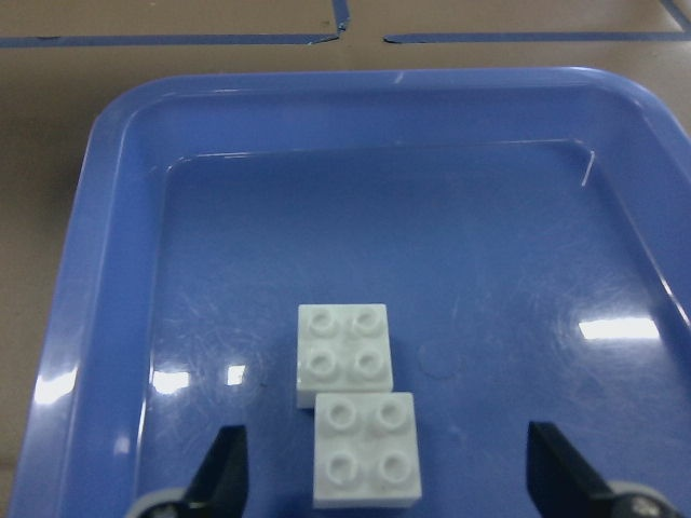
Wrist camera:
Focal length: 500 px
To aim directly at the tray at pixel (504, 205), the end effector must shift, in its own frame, up.
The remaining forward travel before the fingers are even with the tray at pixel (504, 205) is 8.7 cm.
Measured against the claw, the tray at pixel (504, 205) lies right.
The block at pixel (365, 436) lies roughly 0.8 cm from the fingertips.
